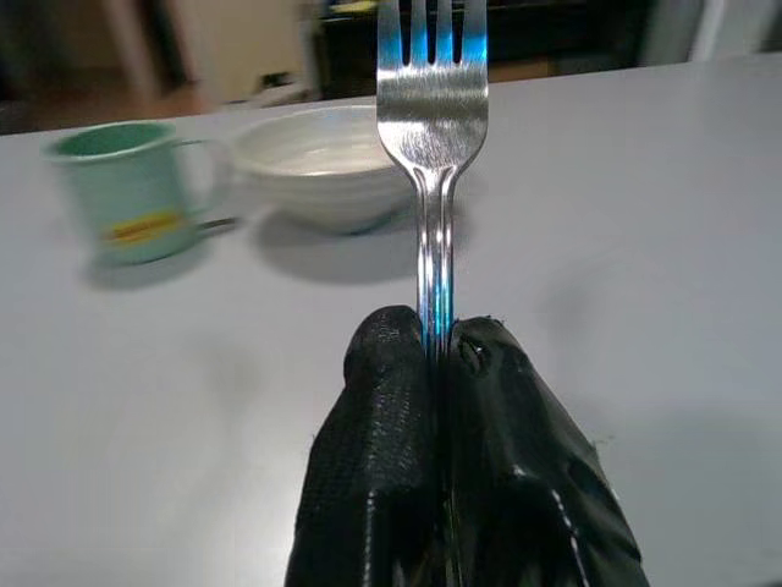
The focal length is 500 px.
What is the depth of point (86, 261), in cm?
34.2
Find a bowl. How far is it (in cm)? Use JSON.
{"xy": [319, 162], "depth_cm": 40.2}
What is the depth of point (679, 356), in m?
0.24
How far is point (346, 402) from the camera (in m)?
0.07
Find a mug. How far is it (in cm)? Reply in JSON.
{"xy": [137, 210], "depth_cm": 31.4}
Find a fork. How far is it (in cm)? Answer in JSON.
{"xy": [433, 100], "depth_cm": 11.7}
